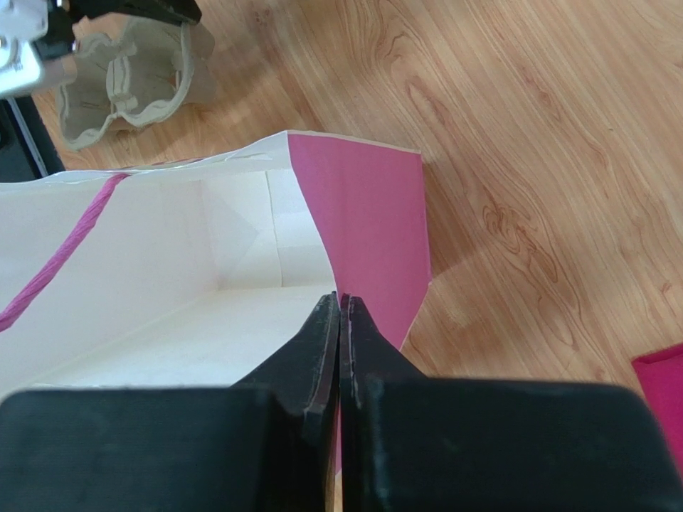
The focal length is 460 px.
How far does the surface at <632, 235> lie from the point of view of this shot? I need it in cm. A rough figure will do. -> 36 centimetres or so.
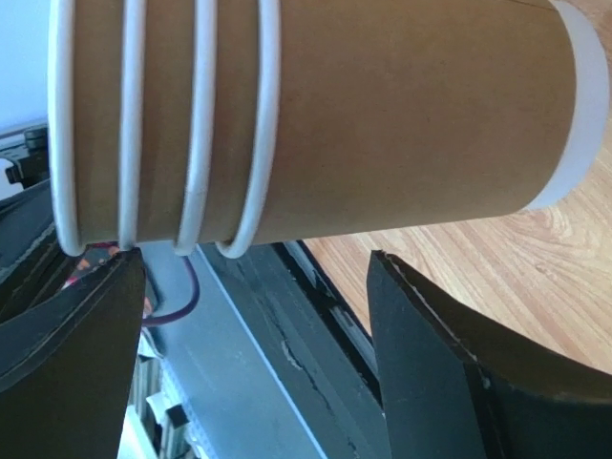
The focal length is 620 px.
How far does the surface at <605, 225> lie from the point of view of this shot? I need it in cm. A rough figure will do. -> 23 centimetres or so.
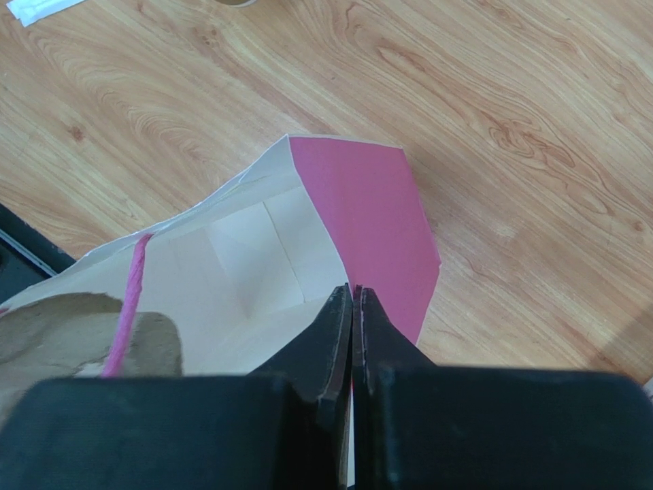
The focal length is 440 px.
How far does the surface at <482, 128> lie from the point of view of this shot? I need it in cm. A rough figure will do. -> 39 centimetres or so.
